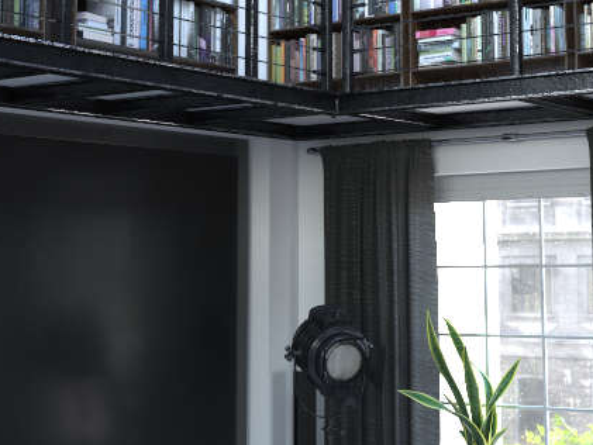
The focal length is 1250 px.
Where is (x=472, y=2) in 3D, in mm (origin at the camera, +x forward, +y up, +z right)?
(5940, 1064, 849)

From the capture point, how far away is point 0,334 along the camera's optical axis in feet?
17.9

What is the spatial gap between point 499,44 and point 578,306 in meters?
1.33

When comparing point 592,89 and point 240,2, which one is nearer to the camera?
point 592,89

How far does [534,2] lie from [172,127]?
1.85 m

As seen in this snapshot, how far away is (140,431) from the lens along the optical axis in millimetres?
6086

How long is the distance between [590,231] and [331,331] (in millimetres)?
1353

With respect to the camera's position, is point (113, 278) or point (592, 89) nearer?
point (592, 89)

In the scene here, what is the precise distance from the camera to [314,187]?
682 cm

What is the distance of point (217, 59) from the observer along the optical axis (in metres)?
5.97

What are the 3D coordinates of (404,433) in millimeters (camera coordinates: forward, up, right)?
(6277, -1028, 539)

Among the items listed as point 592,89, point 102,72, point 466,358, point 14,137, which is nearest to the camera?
point 102,72

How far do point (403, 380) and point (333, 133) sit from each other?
136cm

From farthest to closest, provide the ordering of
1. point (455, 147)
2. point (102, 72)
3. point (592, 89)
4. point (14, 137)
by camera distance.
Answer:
point (455, 147) → point (14, 137) → point (592, 89) → point (102, 72)

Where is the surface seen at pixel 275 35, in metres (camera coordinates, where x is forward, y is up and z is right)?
(6.71, 1.00, -0.12)

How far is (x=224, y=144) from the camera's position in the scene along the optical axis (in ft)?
21.6

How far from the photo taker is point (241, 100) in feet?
16.7

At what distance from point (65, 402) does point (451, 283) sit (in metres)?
1.99

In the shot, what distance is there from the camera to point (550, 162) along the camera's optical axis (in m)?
5.96

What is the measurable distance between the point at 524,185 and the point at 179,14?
6.21ft

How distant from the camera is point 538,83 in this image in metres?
4.99

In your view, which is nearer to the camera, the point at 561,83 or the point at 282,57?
the point at 561,83

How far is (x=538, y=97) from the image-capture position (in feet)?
16.4
